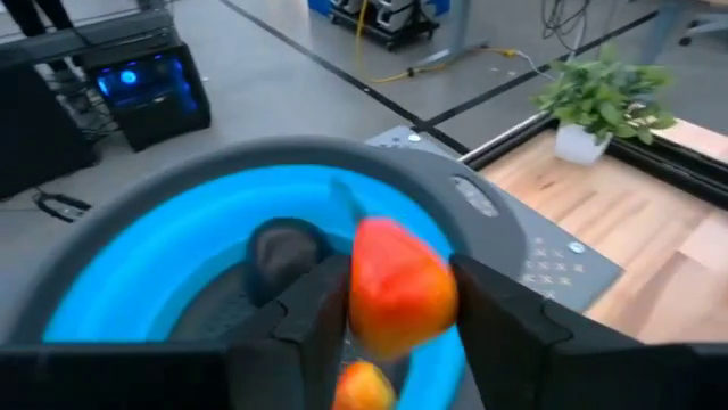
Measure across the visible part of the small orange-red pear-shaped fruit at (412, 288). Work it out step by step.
Physical size ≈ 2.7 cm
Edge pixels: (350, 288), (456, 288)
Size in pixels = 456 - 350 = 106 px
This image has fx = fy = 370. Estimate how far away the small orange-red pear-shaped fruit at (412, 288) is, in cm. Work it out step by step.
Depth = focal length × physical size / size in pixels = 370 × 2.7 / 106 = 9.4 cm
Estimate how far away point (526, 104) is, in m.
2.337
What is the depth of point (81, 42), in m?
1.894
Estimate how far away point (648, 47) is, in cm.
184.5
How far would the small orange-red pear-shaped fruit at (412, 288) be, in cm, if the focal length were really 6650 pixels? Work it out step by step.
Depth = focal length × physical size / size in pixels = 6650 × 2.7 / 106 = 169.4 cm
